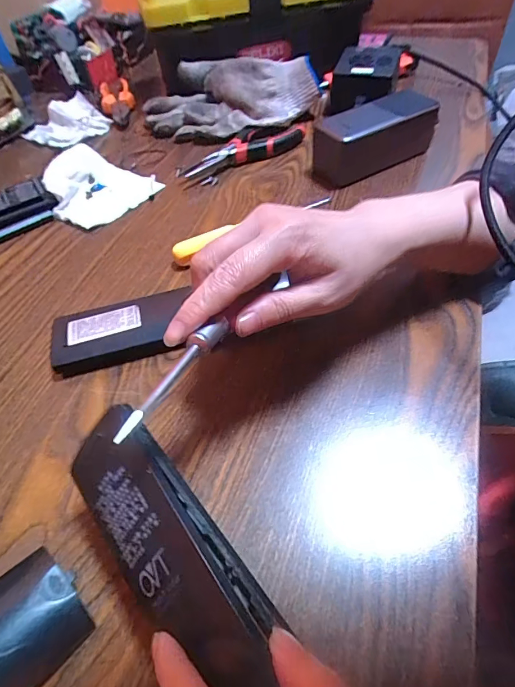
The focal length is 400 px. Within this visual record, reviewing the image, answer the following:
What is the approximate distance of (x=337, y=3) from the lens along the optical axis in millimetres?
477

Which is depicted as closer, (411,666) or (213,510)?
(411,666)

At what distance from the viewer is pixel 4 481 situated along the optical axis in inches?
9.55

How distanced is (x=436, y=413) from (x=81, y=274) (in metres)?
0.315

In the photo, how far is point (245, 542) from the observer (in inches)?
8.42

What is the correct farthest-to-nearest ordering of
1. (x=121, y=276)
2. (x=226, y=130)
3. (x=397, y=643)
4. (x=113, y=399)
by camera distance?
1. (x=226, y=130)
2. (x=121, y=276)
3. (x=113, y=399)
4. (x=397, y=643)

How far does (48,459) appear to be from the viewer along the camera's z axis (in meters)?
0.249

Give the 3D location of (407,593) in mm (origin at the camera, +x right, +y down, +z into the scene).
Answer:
(73, 123, 195)

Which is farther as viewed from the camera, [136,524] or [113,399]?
[113,399]

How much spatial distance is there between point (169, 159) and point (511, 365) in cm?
48.6

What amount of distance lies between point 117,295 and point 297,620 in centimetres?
26.9

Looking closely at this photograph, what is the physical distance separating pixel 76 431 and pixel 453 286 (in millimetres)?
291

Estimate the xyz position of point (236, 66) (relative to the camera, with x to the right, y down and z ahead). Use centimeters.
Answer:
(-2.7, -35.0, 50.1)

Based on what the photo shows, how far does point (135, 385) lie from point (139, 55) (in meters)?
0.553

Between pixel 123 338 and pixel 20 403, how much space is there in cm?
8.3

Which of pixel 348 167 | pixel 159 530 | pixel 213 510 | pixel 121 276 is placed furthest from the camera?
pixel 348 167

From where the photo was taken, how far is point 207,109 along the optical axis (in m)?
0.510

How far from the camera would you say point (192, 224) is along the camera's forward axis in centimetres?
39.9

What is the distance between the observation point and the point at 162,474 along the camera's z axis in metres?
0.172

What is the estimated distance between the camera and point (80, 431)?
10.22 inches

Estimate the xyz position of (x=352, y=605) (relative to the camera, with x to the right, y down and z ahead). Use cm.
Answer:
(4.6, 12.8, 19.4)

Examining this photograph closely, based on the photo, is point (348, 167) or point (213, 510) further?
point (348, 167)

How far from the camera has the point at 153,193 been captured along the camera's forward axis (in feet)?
1.466
